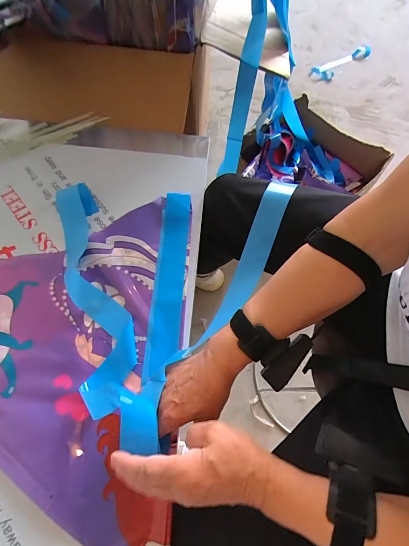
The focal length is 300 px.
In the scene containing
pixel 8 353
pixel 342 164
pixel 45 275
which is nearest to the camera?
pixel 8 353

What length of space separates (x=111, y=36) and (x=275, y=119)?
538 millimetres

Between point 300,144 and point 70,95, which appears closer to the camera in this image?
point 70,95

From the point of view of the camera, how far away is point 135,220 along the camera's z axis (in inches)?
19.19

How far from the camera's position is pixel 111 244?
1.533 ft

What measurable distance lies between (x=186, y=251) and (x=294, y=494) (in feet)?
1.052

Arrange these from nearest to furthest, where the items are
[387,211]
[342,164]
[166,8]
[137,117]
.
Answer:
[387,211] → [166,8] → [137,117] → [342,164]

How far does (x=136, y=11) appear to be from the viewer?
1.676 ft

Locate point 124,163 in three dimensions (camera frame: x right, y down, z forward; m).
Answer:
(-0.151, -0.206, 0.562)

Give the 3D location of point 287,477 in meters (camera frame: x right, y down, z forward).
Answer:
(0.073, 0.180, 0.266)

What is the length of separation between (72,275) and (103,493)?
0.923ft

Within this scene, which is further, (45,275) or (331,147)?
(331,147)

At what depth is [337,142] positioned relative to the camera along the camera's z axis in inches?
40.13

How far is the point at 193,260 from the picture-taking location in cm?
46.1

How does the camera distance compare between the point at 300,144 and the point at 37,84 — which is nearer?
the point at 37,84

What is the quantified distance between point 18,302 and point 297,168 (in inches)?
30.49

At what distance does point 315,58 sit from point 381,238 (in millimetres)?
1401

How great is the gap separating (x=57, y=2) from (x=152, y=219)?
0.401 metres

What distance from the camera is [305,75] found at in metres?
1.226

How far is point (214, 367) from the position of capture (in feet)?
1.083

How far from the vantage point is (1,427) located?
1.201 ft

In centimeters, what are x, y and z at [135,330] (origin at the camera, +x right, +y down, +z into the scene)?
(-9.7, 8.2, 42.4)

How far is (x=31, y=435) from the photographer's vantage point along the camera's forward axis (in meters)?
0.366
